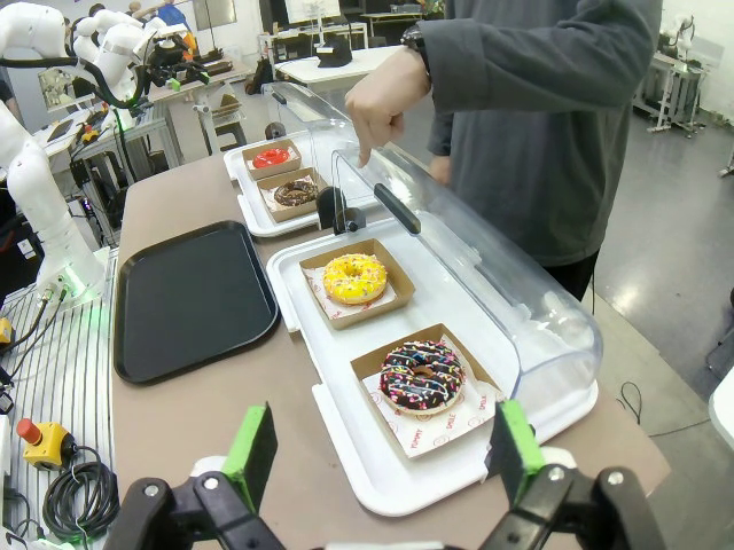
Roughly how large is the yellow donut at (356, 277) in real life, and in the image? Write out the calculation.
Physical size ≈ 8.8 cm
Opposite edges: (323, 279), (385, 279)
Apparent size = 385 − 323 = 62 px
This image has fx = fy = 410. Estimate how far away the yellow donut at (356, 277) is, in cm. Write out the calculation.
Distance from the camera = focal length × physical size ÷ apparent size = 410 × 8.8 ÷ 62 = 58.2 cm
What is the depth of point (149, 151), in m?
2.46
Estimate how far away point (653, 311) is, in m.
1.59
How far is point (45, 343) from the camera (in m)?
0.76
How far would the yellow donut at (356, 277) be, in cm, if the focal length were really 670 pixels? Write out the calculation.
Distance from the camera = focal length × physical size ÷ apparent size = 670 × 8.8 ÷ 62 = 95.1 cm
